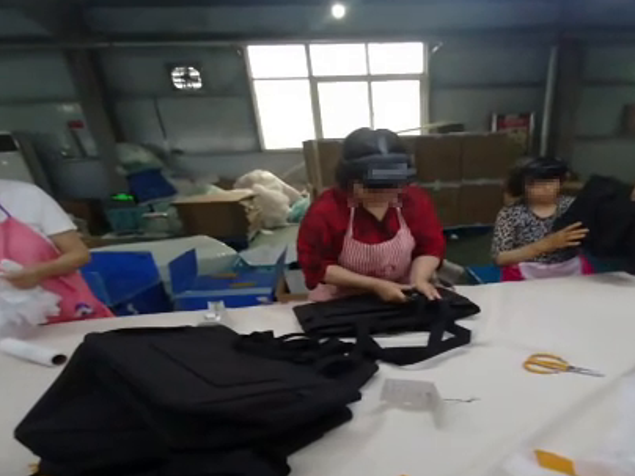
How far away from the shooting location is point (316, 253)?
1.508 meters

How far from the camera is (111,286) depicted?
2957 millimetres

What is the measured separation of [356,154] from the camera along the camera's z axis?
1287mm

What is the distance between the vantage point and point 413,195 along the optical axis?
153.7 cm

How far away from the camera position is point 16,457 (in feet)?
3.107

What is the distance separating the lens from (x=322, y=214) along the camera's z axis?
59.94 inches

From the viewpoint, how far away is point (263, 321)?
1.503 m

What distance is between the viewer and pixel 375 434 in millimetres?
834
